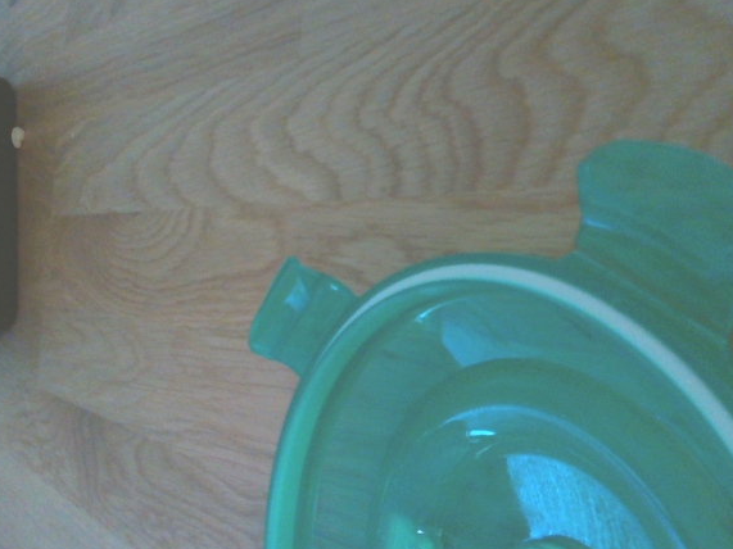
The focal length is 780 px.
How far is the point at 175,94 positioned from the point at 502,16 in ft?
0.615

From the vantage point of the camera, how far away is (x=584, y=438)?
0.550 feet

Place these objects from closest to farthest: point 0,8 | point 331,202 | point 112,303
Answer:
point 331,202 → point 112,303 → point 0,8

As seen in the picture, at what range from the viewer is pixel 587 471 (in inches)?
6.62

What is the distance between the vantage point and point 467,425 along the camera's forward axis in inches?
7.66

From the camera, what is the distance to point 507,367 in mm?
184

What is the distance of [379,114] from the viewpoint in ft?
0.787

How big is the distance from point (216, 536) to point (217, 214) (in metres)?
0.126

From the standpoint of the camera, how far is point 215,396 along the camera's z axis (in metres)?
0.307

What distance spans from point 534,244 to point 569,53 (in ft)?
0.151

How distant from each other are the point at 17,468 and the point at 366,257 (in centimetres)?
35.4

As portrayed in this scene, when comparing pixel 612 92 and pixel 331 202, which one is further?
pixel 331 202

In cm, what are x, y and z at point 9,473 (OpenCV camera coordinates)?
(-22.8, 12.8, 50.0)

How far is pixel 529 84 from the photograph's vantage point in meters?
0.196

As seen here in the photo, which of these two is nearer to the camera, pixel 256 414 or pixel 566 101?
pixel 566 101

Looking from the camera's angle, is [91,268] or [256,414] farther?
[91,268]

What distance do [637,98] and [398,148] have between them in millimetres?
78

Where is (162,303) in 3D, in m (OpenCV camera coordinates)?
(-0.091, 0.013, 0.347)

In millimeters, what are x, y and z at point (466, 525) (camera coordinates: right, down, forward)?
(25, 63, 197)

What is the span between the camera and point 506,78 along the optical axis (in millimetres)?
202

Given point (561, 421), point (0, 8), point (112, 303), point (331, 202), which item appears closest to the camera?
point (561, 421)

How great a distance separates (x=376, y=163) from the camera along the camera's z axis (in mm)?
240

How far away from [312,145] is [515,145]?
0.089m
